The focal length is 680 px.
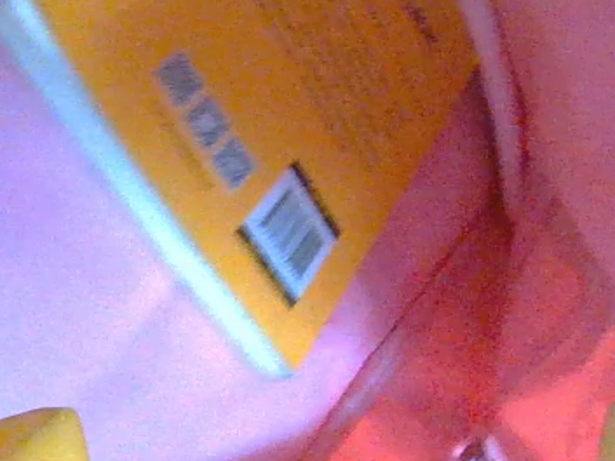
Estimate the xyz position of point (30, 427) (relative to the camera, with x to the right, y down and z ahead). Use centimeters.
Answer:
(-3.4, 2.4, 8.6)

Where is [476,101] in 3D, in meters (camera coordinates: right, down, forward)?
(0.082, -0.063, 0.324)

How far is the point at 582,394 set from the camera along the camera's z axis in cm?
22.7

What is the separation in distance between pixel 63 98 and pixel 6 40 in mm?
18

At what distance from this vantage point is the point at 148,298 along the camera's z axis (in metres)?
0.194

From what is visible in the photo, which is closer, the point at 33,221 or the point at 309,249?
the point at 33,221

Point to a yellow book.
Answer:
(241, 65)

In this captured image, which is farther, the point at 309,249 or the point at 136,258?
the point at 309,249

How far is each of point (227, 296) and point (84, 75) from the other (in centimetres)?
7.5

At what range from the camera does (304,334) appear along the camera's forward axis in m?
0.225

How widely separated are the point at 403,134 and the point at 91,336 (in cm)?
14.5

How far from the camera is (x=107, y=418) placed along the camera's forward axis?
186 millimetres

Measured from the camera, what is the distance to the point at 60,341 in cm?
17.6

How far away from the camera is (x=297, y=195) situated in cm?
22.3

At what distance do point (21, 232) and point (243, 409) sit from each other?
9.2cm

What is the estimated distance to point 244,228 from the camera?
0.673 feet

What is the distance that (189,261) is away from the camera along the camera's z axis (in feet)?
0.640

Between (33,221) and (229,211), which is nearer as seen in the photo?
(33,221)
